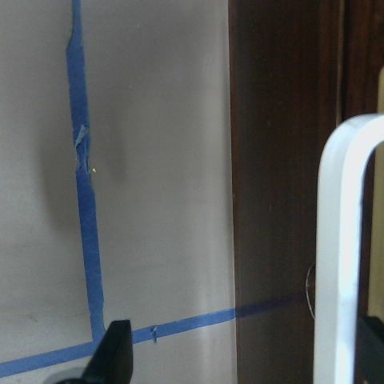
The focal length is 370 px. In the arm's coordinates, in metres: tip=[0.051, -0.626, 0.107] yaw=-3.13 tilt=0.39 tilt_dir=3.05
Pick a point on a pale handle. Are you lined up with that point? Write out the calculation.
Pale handle: at (338, 240)
Going straight down, the gripper lands at: (171, 252)
Error right in the image: about 0.012 m
Error up in the image: about 0.049 m
Image right, in the arm's axes = (cos(yaw), sin(yaw)) = (cos(-3.13), sin(-3.13)) = (-1.000, -0.012)
Image up, in the arm's axes = (-sin(yaw), cos(yaw)) = (0.012, -1.000)
Move = error right * image right + error up * image up = 0.012 * (-1.000, -0.012) + 0.049 * (0.012, -1.000) = (-0.011, -0.049) m
Goal = tip + move = (0.051, -0.626) + (-0.011, -0.049) = (0.040, -0.675) m
Distance to move = sqrt((-0.011)^2 + (-0.049)^2) = 0.050 m
Lined up (within 0.02 m)? 0.050 >= 0.02, so no
